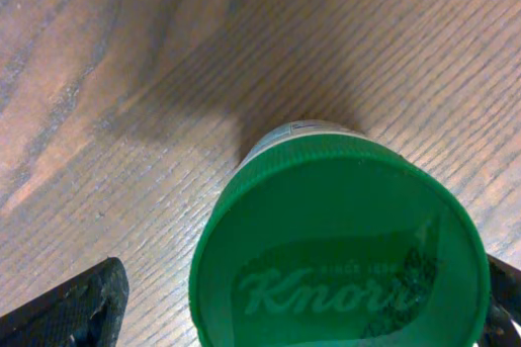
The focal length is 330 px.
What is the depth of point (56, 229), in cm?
15.7
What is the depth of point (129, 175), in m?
0.153
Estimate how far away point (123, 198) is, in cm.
15.5
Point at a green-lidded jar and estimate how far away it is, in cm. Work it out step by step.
Position in the image: (340, 260)
Edges: (202, 233), (478, 233)
Apparent size = 478 − 202 = 276 px
Physical size ≈ 6.1 cm
Depth = focal length × physical size ÷ apparent size = 330 × 6.1 ÷ 276 = 7.3 cm
